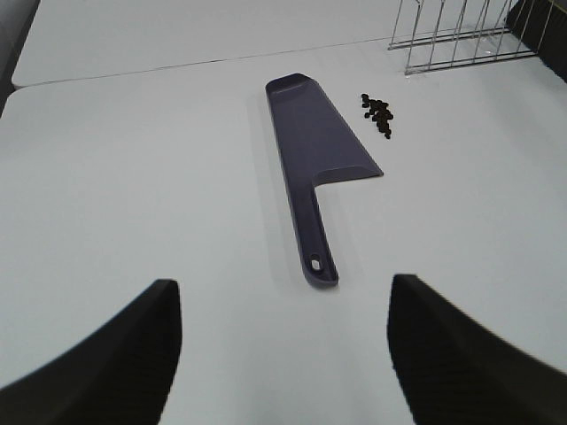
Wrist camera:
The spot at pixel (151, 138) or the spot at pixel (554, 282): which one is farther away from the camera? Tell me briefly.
The spot at pixel (151, 138) is the farther one.
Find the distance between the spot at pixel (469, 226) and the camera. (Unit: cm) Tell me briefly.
It's about 44.2 centimeters away.
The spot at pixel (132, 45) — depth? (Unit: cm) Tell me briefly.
Estimated at 70.8 centimeters.
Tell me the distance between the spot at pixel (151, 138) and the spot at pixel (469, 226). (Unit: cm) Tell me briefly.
My estimate is 38.3 centimeters.
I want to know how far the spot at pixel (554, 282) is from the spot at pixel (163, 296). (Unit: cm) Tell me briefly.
The distance is about 40.1 centimeters.
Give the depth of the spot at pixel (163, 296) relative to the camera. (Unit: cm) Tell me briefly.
The depth is 10.4 centimeters.
